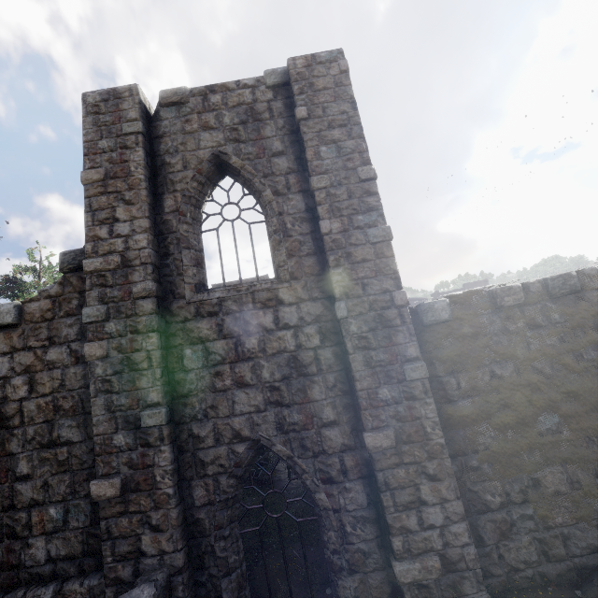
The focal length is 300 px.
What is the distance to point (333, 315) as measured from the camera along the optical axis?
5.89 meters

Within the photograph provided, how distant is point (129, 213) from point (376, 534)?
7.55 m

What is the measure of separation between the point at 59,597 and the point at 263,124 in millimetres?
9541

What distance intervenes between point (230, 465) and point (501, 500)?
15.8ft

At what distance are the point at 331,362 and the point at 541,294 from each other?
4.35 metres

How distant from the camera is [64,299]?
6.06 m

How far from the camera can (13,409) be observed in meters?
5.67

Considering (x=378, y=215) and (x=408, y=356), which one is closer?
(x=408, y=356)

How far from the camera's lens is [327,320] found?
19.3ft

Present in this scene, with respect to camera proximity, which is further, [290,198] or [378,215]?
[290,198]

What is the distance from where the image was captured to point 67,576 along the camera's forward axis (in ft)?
16.9

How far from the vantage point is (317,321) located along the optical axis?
5871 mm

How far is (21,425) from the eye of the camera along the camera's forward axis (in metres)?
5.62

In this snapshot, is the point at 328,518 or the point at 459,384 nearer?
the point at 328,518

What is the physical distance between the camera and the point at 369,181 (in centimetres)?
609

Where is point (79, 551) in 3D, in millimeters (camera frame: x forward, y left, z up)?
(5219, 3824, -4411)

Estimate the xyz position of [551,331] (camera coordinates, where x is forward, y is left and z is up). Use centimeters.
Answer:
(575, -486, -62)

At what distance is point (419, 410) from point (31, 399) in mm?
7216

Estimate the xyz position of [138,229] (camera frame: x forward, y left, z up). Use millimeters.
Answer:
(5965, 3197, 1389)

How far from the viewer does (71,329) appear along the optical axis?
19.4 ft

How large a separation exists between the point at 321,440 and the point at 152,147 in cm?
716
